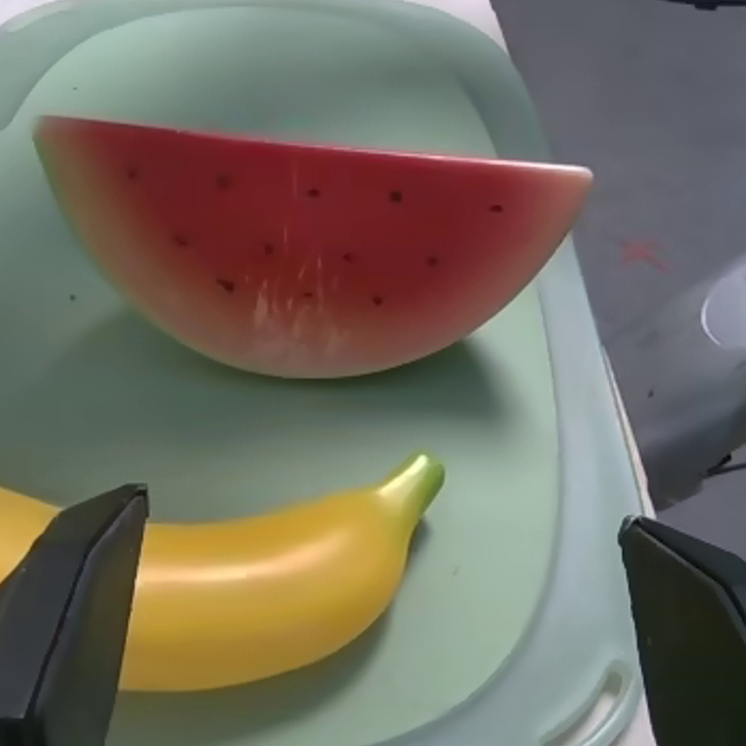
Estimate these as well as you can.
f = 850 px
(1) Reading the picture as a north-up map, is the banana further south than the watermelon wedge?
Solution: Yes
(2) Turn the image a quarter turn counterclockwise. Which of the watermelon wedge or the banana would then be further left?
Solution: The watermelon wedge
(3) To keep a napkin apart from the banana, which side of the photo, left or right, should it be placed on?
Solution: Right
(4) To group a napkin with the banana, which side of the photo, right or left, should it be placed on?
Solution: Left
